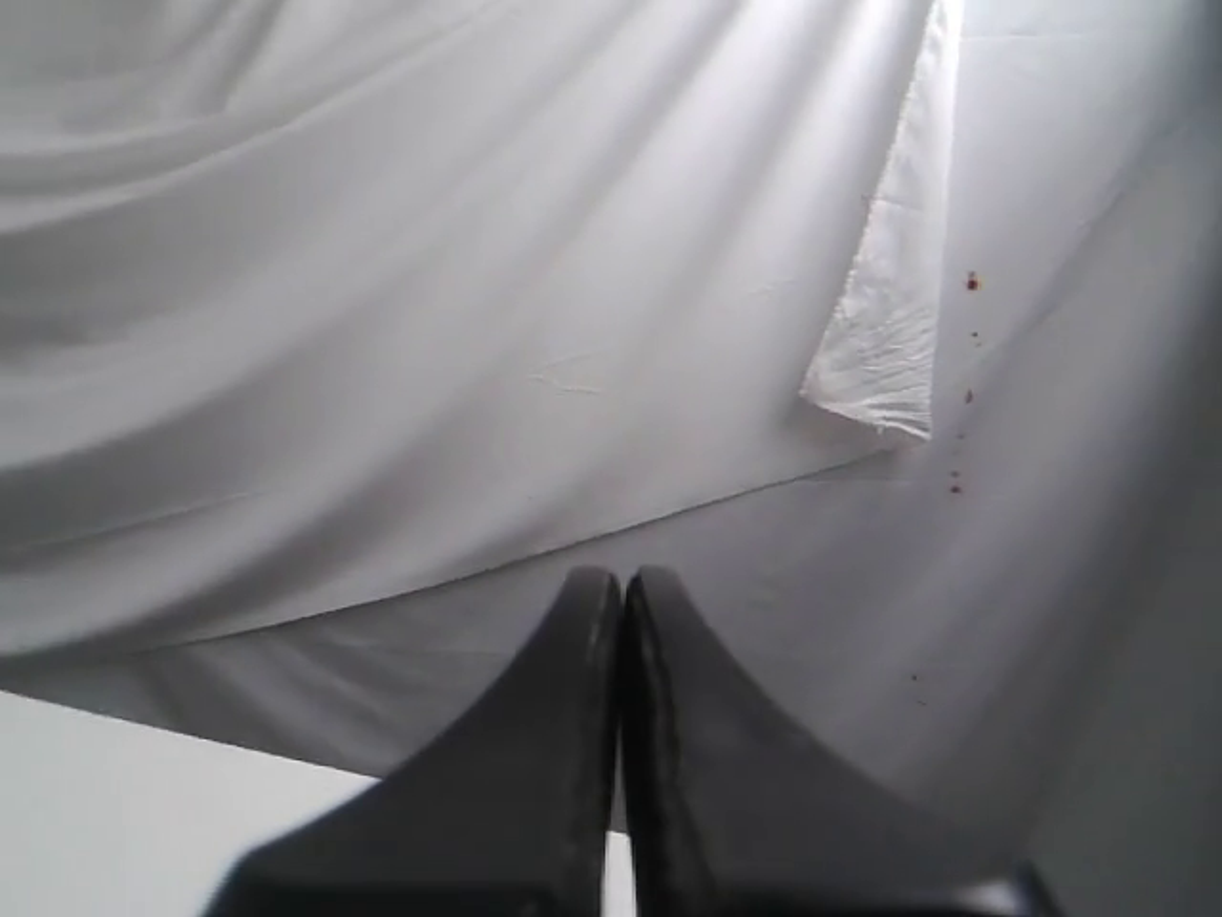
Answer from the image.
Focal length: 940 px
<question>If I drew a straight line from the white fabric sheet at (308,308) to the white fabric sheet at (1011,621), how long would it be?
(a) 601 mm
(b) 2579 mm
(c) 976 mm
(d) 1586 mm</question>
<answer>(c) 976 mm</answer>
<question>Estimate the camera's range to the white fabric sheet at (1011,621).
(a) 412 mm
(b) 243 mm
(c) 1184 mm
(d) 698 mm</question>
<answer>(c) 1184 mm</answer>
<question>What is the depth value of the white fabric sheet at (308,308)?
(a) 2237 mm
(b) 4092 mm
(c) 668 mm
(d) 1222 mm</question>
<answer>(d) 1222 mm</answer>
